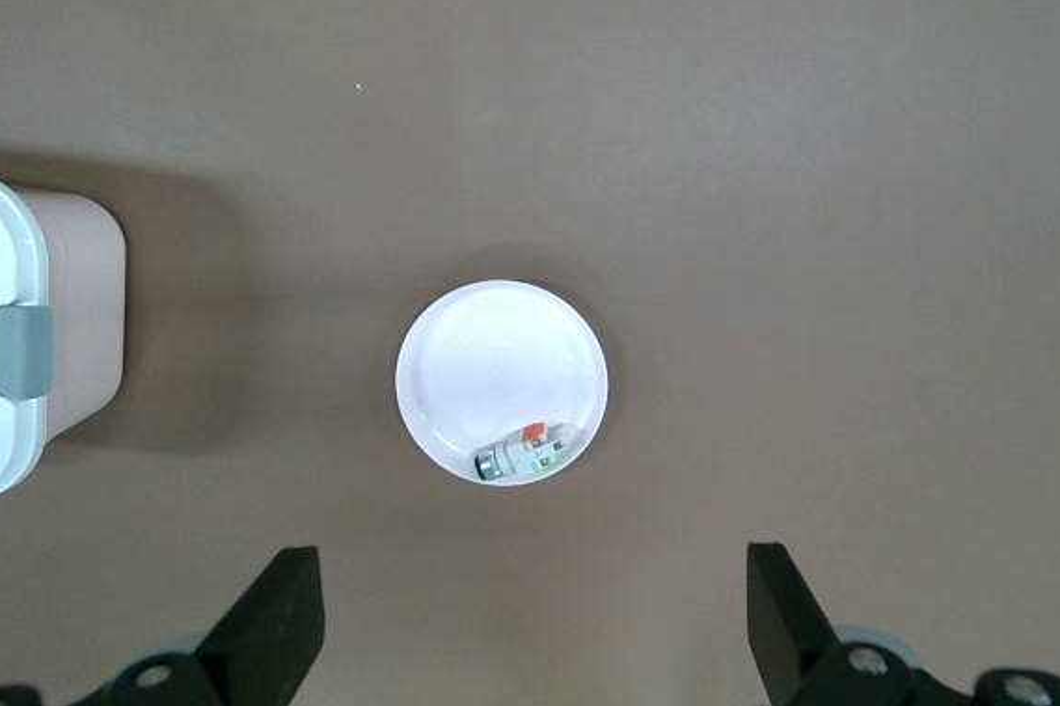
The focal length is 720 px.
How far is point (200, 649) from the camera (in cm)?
11.3
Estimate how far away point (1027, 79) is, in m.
0.59
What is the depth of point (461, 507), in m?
0.66
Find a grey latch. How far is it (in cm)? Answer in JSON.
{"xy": [21, 345], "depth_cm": 48.2}
